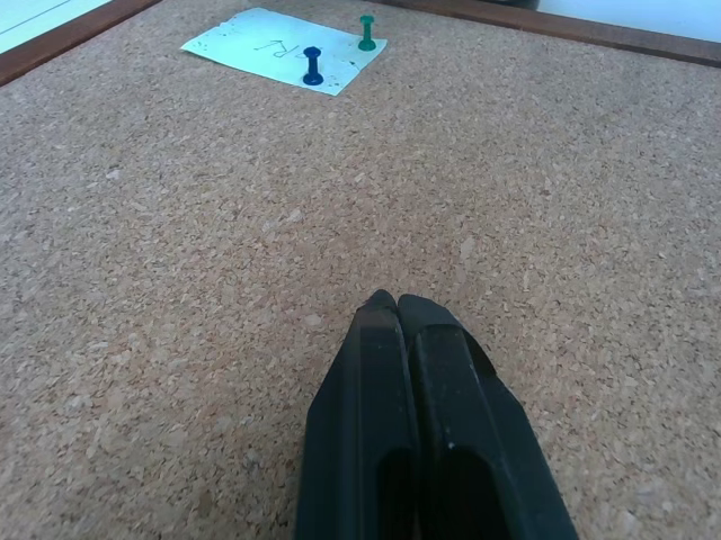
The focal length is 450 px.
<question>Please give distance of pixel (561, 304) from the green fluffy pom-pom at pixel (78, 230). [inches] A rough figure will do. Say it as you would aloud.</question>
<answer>Not in the image</answer>
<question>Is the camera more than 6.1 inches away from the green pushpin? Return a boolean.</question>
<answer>True</answer>
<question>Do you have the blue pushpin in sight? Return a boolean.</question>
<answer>True</answer>
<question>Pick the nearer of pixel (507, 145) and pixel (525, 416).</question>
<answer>Pixel (525, 416)</answer>
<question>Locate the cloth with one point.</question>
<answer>Not in the image</answer>
